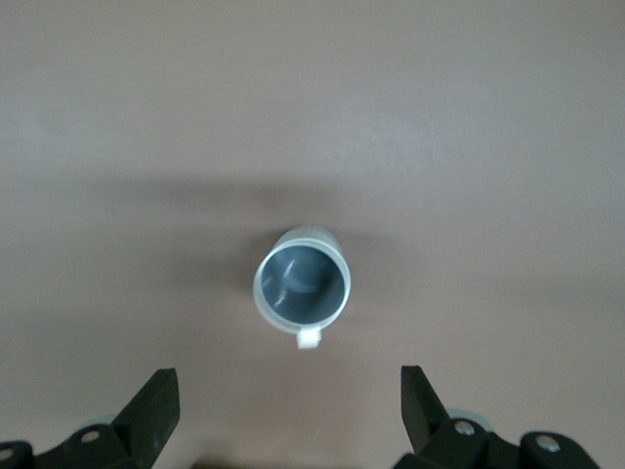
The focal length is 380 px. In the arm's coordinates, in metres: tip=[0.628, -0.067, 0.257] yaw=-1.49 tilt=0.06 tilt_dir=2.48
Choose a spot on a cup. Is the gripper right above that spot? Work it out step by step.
Cup: pixel (301, 284)
Spot straight below the gripper: (311, 254)
Gap right in the image ≈ -0.012 m
Gap up in the image ≈ -0.034 m
Image right, in the arm's axes = (cos(yaw), sin(yaw)) = (cos(-1.49), sin(-1.49)) = (0.081, -0.997)
Image up, in the arm's axes = (-sin(yaw), cos(yaw)) = (0.997, 0.081)
Move = gap right × image right + gap up × image up = -0.012 × (0.081, -0.997) + (-0.034) × (0.997, 0.081) = (-0.035, 0.009) m
Goal = tip + move = (0.628, -0.067) + (-0.035, 0.009) = (0.593, -0.058) m
Length of the move = √((-0.035)² + 0.009²) = 0.036 m
Lined up (within 0.02 m)? 0.036 ≥ 0.02, so no
